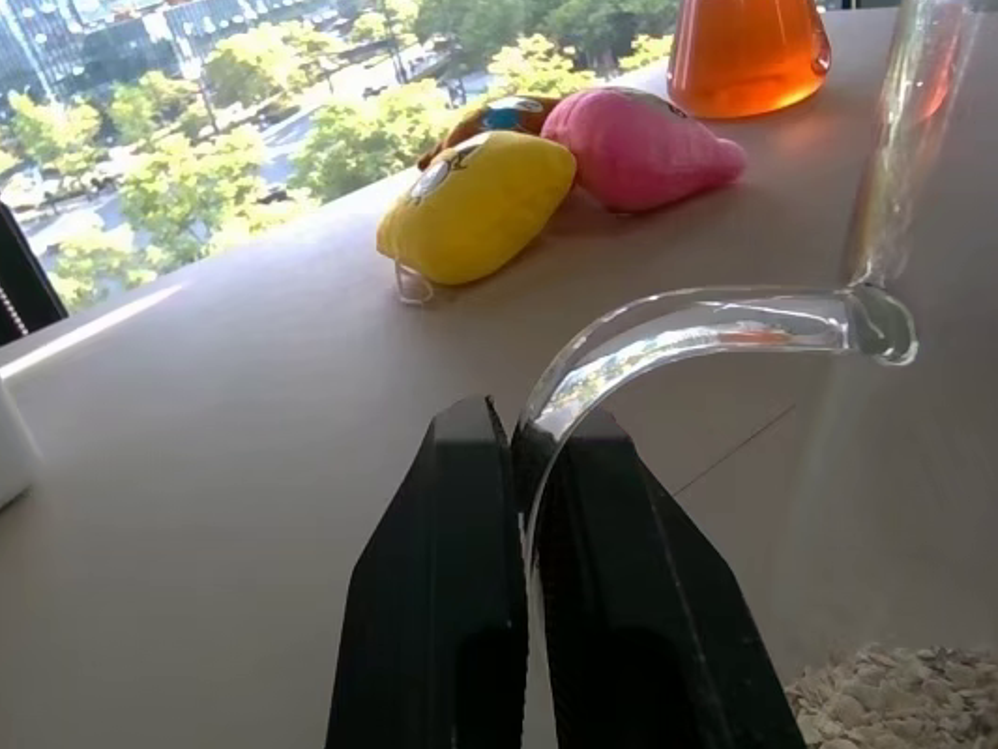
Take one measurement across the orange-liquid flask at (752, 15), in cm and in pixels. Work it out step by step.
Physical size: about 7.6 cm
Endpoints: (678, 15), (817, 15)
Apparent size = 817 - 678 = 139 px
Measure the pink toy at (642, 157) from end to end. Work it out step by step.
Physical size: about 7.9 cm
Endpoints: (558, 107), (698, 191)
Apparent size = sqrt((698 - 558)^2 + (191 - 107)^2) = 163 px
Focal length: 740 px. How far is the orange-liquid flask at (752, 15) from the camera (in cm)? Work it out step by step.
Distance = focal length * physical size / apparent size = 740 * 7.6 / 139 = 40.5 cm
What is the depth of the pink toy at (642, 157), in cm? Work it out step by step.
Distance = focal length * physical size / apparent size = 740 * 7.9 / 163 = 35.9 cm
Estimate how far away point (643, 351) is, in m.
0.08
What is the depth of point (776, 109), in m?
0.44
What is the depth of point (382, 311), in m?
0.35
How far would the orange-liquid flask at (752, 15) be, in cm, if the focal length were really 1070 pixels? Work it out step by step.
Distance = focal length * physical size / apparent size = 1070 * 7.6 / 139 = 58.5 cm
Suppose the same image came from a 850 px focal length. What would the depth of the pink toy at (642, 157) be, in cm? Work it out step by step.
Distance = focal length * physical size / apparent size = 850 * 7.9 / 163 = 41.2 cm
